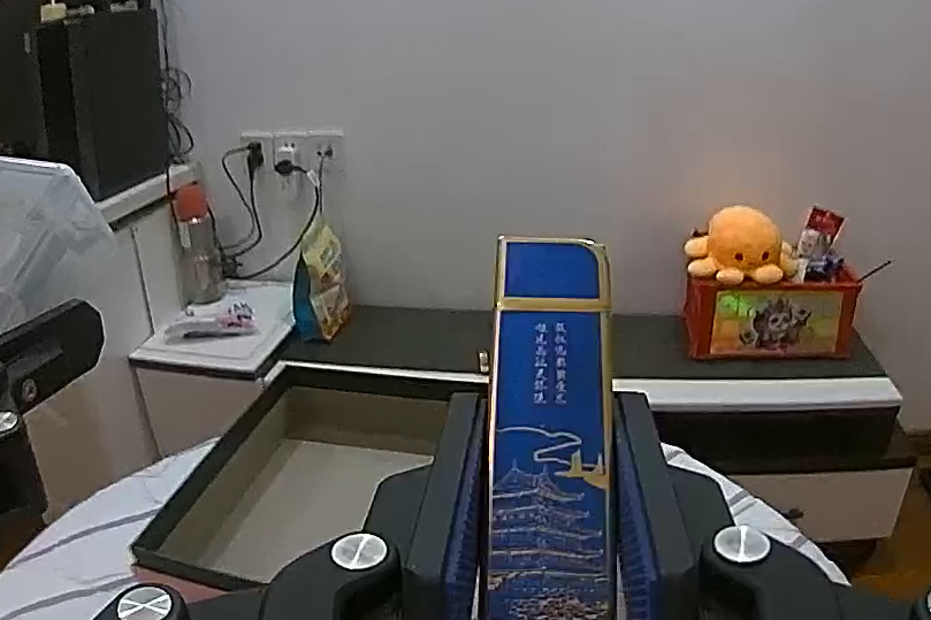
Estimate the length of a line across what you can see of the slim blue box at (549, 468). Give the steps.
True size ~ 1.8 cm
Opposite edges: (487, 467), (612, 471)
Size in the image = sqrt((612 - 487)**2 + (471 - 467)**2) = 125 px
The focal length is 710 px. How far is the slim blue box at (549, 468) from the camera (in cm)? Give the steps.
Depth = focal length * true size / size in the image = 710 * 1.8 / 125 = 10.2 cm
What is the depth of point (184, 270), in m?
1.421
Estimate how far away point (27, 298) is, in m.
0.140
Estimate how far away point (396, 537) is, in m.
0.082
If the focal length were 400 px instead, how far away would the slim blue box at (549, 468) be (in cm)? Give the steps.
Depth = focal length * true size / size in the image = 400 * 1.8 / 125 = 5.8 cm
